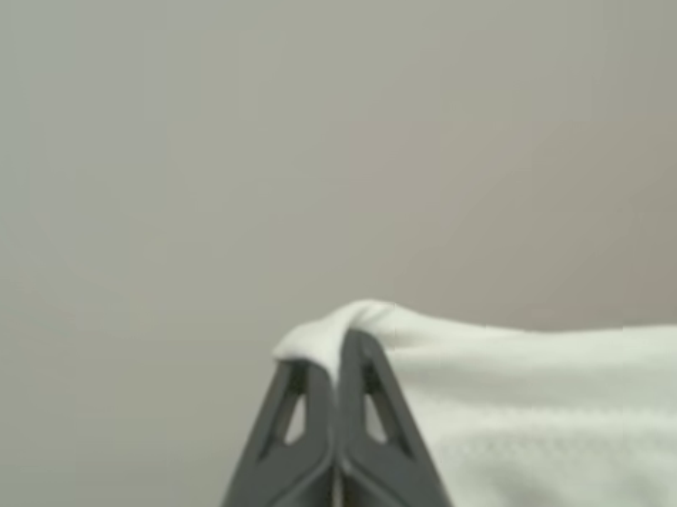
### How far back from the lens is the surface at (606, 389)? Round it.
13 centimeters.

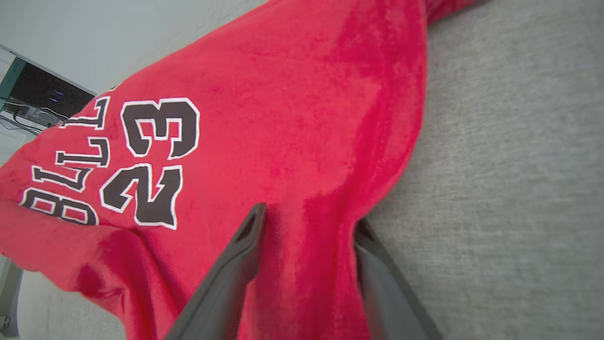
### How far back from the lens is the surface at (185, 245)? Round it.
13 centimeters.

